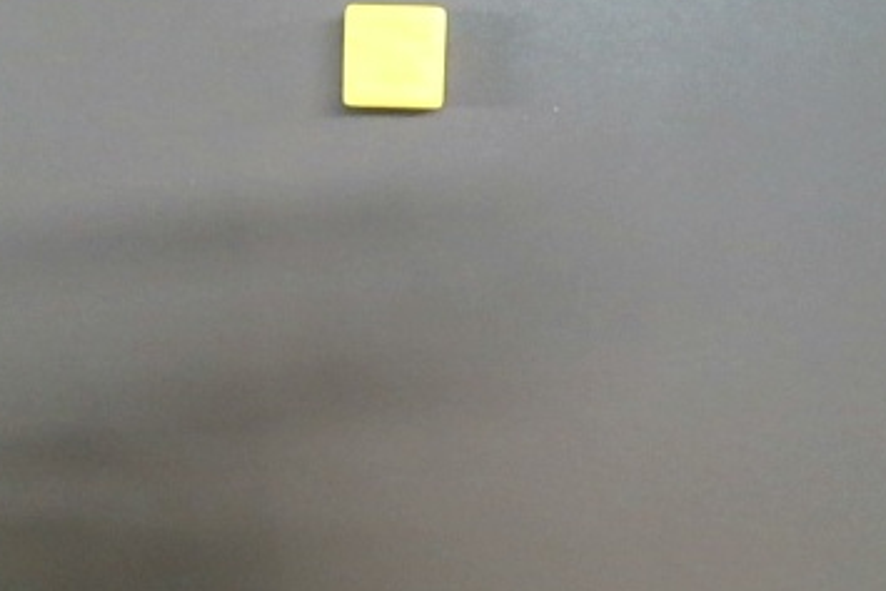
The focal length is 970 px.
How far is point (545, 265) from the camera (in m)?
0.544
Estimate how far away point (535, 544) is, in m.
0.581
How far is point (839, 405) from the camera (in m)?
0.554
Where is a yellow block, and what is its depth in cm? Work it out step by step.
Position in the image: (393, 63)
Edge pixels: (392, 109), (396, 7)
Apparent span = √((396 − 392)² + (109 − 7)²) = 102 px
Real span ≈ 5.0 cm
Depth = focal length × real span ÷ apparent span = 970 × 5.0 ÷ 102 = 47.5 cm
